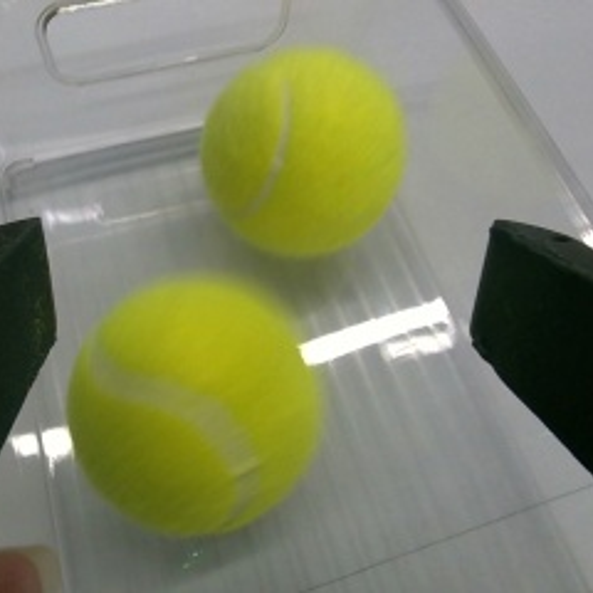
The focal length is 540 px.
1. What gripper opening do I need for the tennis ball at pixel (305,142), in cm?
Probably around 6.5 centimeters.
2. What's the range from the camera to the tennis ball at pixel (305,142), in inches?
Somewhere near 6.1 inches.
